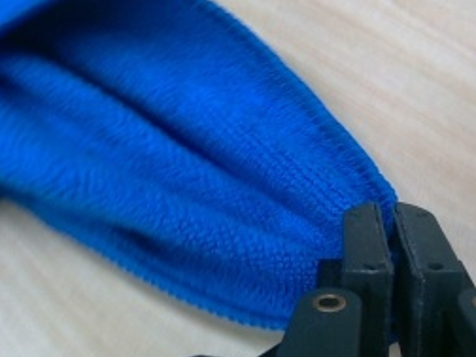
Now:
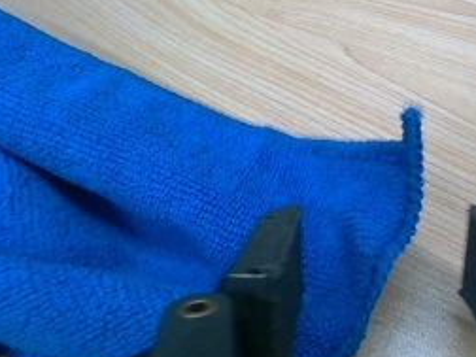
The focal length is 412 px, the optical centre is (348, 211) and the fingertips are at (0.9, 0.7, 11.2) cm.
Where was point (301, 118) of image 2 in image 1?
[337, 56]
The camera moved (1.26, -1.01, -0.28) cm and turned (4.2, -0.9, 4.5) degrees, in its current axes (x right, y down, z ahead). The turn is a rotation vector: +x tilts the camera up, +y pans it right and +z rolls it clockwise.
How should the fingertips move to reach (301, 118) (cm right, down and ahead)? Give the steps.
Match in image 1: (337, 56)
Lens distortion: small
Corrected for the turn = (337, 56) rotated by (-4.2, 0.9, -4.5) degrees = (333, 91)
Parallax in x = 333 - 301 = 32 px
Pixels from centre = 333 - 348 = -15 px
Depth = (focal length * move right - pixels from centre * move ahead) / parallax = (412 * 1.26 - (-15) * (-0.28)) / 32 = (519.12 - 4.2) / 32 = 514.92 / 32 = 16.1 cm
Right of the camera = (x - centre x) * depth / focal length = (301 - 348) * 16.1 / 412 = -1.8 cm
Down from the camera = (y - centre y) * depth / focal length = (118 - 211) * 16.1 / 412 = -3.6 cm
From the fingertips = (right, down, depth) - fingertips = (-1.8, -3.6, 16.1) - (0.9, 0.7, 11.2) = (-2.7, -4.3, 4.9) cm
If I closed now, would that point be between the fingertips? no
